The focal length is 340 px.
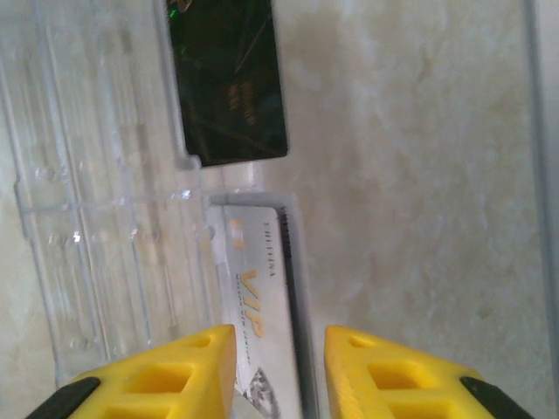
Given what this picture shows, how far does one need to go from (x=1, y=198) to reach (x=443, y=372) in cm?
21.4

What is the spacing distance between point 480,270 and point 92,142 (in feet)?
1.06

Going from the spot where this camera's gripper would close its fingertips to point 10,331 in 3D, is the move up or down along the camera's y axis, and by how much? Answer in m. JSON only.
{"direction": "down", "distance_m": 0.029}

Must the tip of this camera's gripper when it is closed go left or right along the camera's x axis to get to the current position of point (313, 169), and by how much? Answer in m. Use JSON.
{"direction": "right", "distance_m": 0.023}

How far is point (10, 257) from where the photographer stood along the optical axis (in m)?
0.18

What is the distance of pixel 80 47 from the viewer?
0.19 m

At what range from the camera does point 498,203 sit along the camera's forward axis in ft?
1.02

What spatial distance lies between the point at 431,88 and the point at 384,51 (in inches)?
2.00

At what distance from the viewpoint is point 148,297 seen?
0.21 metres

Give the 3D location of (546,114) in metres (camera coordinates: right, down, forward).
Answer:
(0.258, -0.095, 0.329)

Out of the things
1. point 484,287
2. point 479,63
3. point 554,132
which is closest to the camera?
point 479,63

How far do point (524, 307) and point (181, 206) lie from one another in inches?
13.35

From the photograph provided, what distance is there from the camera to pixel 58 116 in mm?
185

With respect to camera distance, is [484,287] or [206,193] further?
[484,287]

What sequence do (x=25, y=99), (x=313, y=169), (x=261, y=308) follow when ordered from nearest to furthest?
1. (x=261, y=308)
2. (x=25, y=99)
3. (x=313, y=169)

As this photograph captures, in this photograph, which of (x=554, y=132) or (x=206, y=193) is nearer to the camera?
(x=206, y=193)

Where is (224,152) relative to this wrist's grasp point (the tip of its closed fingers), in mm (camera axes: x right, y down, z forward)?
(-21, -58, 35)

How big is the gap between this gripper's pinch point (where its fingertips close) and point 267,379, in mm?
45

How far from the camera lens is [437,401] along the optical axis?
58 millimetres

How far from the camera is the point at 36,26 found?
178 millimetres

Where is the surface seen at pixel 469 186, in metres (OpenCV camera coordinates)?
(0.164, -0.023, 0.295)

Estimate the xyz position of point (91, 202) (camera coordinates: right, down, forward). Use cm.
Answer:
(-10.7, -0.6, 19.3)

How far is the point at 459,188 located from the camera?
291 mm

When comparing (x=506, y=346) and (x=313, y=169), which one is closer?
(x=313, y=169)

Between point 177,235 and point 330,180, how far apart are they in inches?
4.39

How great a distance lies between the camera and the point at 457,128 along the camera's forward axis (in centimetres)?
28.6

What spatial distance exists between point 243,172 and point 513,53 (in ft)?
0.89
